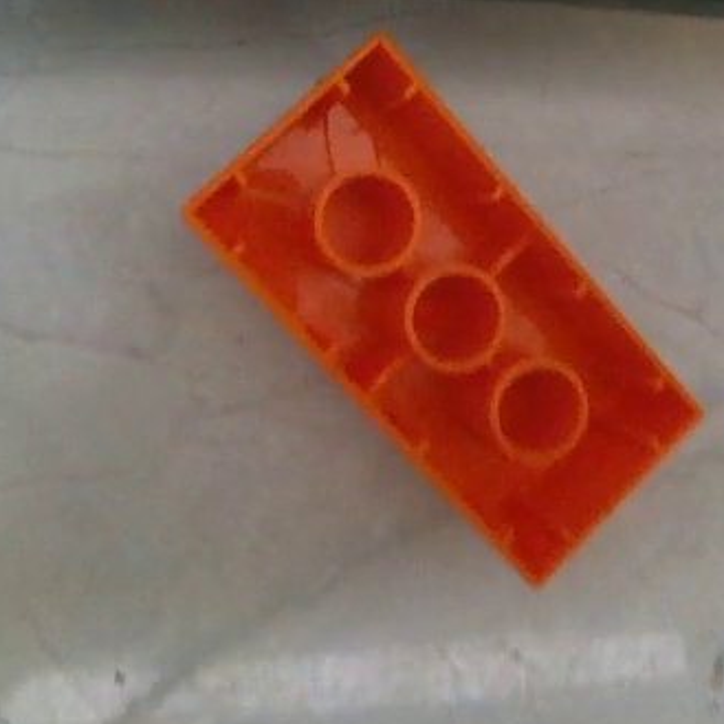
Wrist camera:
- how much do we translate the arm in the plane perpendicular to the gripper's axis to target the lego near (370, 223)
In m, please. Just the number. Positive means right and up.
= (0.000, 0.033)
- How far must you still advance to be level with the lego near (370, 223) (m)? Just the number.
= 0.029
